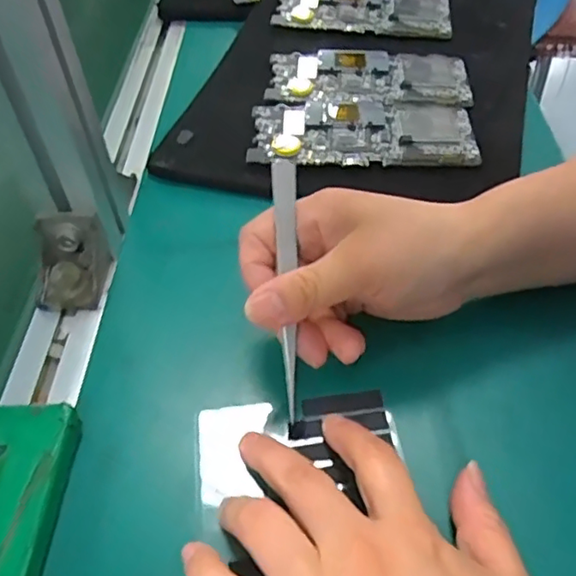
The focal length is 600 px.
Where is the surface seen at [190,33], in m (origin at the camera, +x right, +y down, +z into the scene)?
(-0.090, -0.235, 0.552)

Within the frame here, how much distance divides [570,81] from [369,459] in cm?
157.0

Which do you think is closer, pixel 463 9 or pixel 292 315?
pixel 292 315

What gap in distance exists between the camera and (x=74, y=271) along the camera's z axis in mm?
338

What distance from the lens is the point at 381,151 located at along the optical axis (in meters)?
0.408

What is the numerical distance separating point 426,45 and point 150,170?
25.8cm

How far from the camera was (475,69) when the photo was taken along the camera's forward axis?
47.6 cm

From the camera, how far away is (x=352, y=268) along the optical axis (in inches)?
10.69

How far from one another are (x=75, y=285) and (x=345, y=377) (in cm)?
16.1

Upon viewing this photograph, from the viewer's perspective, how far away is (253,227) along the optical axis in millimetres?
290

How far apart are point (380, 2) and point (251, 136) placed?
21.6 cm

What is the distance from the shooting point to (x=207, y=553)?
22.2 cm

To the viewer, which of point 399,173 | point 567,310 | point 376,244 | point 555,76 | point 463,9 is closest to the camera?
point 376,244

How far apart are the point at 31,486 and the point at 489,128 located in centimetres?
37.0

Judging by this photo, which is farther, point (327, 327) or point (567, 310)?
point (567, 310)

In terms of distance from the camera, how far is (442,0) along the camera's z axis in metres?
0.534

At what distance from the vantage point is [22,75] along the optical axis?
0.278m

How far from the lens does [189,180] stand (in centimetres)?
40.9

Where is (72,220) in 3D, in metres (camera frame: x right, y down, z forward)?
(-0.122, -0.038, 0.339)

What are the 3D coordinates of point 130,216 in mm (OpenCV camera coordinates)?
(-105, -48, 400)

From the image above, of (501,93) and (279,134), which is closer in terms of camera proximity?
(279,134)

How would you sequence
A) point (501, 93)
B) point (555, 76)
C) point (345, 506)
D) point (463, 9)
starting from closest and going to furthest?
1. point (345, 506)
2. point (501, 93)
3. point (463, 9)
4. point (555, 76)

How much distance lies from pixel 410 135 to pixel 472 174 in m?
0.052
